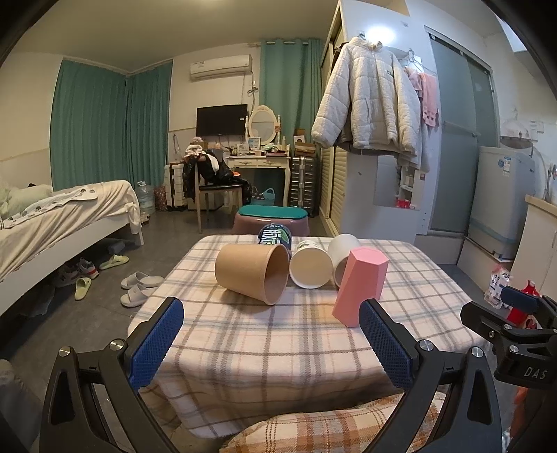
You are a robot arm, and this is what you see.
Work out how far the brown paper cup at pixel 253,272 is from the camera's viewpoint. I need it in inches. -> Roughly 10.8 in
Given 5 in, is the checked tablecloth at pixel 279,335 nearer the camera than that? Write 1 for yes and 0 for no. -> 0
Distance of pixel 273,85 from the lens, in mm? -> Roughly 2325 mm
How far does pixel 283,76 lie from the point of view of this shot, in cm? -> Roughly 225.7 cm
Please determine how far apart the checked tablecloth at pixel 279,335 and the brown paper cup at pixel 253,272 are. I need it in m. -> Roughly 0.087 m
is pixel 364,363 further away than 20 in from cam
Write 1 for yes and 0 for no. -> 0
